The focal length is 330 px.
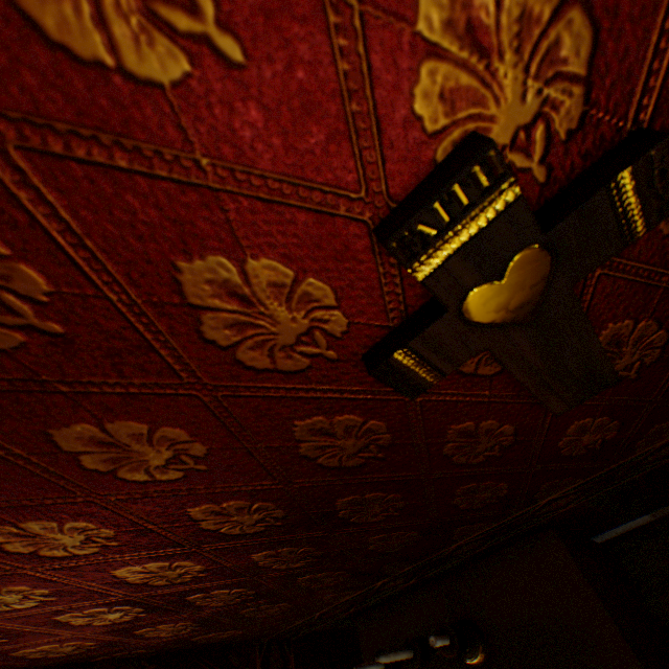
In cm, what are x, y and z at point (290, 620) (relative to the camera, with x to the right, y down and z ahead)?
(-22, 142, 166)

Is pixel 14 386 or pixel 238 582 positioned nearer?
pixel 14 386

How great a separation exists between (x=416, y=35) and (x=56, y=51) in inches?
11.3

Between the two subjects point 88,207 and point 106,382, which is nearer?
point 88,207

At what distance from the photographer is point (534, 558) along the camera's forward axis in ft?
4.76

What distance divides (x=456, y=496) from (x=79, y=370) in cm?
102

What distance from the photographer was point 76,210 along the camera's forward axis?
32cm

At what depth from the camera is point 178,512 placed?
738 mm

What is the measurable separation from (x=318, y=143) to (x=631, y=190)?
37 cm

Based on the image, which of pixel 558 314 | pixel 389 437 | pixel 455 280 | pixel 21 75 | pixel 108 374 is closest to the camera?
pixel 21 75

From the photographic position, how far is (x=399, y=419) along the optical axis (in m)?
0.68

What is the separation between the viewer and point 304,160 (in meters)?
0.34

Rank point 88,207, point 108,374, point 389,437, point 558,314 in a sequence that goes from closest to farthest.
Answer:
point 88,207 → point 108,374 → point 558,314 → point 389,437

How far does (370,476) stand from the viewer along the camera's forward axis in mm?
819

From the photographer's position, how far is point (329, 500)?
86cm

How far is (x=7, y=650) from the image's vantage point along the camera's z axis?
3.56 ft

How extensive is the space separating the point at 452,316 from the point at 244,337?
0.95 ft

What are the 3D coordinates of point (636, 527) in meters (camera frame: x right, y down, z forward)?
(1.72, 1.10, 1.91)

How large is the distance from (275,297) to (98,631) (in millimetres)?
1488

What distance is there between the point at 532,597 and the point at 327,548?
99cm

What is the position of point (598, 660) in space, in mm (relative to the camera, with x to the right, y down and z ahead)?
(950, 1172, 1204)

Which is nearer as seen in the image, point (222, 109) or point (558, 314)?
point (222, 109)

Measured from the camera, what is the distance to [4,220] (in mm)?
315
